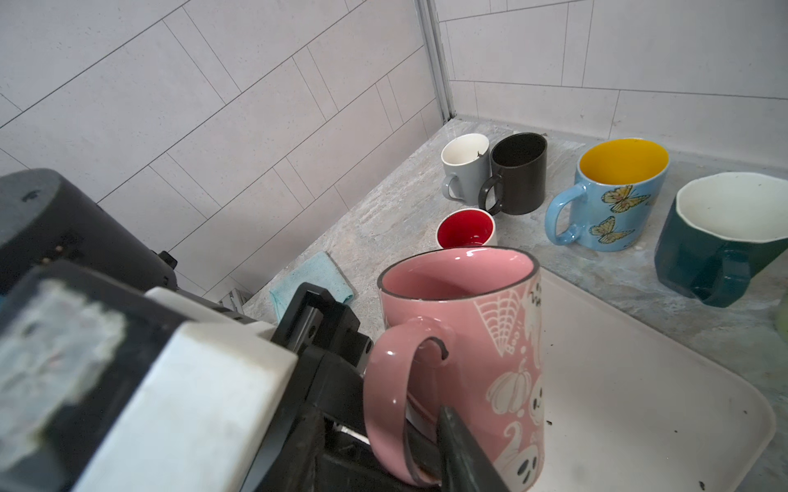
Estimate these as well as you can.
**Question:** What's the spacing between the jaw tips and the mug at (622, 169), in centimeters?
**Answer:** That's about 44.5 cm.

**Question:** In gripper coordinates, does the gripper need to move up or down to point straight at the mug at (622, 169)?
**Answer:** It's up.

